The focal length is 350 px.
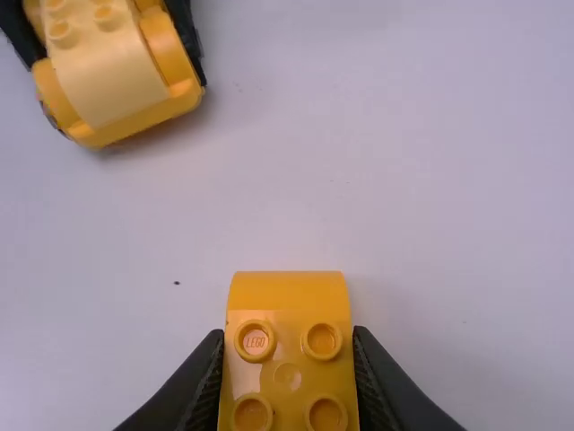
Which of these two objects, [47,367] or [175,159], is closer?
[47,367]

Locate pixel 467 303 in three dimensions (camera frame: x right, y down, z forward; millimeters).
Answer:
(56, 26, 109)

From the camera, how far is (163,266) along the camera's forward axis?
0.127 meters

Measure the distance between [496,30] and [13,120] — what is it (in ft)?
0.772

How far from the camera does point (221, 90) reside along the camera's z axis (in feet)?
0.537

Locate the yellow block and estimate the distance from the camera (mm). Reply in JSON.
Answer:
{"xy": [287, 301], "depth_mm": 93}

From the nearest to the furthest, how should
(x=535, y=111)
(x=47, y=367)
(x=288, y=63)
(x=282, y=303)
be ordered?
(x=282, y=303)
(x=47, y=367)
(x=535, y=111)
(x=288, y=63)

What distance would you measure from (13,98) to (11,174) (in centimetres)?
5.1

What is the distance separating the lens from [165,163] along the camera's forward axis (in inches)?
5.81

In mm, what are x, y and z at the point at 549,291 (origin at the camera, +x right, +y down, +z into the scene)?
(81, 22, 108)

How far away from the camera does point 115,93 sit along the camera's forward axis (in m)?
0.123

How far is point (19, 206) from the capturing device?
14.6 cm

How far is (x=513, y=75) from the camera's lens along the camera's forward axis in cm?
14.9

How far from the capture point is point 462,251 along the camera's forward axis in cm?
11.7

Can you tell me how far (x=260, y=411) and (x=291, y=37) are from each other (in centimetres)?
16.6

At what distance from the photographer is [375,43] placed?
0.167m

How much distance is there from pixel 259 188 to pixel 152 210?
43 millimetres
